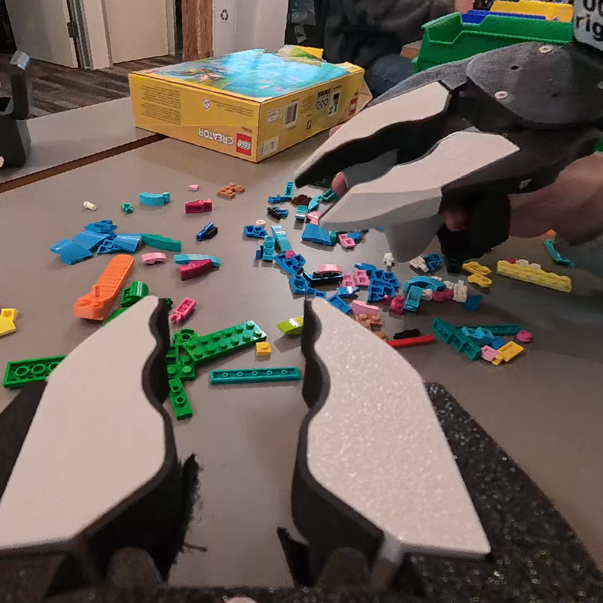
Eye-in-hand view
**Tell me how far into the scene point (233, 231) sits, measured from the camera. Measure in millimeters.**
About 348 mm

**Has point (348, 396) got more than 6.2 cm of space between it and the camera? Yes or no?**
Yes

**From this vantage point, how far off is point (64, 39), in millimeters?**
About 3780 mm

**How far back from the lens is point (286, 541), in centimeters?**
About 15.8 cm

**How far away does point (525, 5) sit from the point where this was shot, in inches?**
About 68.4 in

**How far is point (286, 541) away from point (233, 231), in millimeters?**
About 249 mm

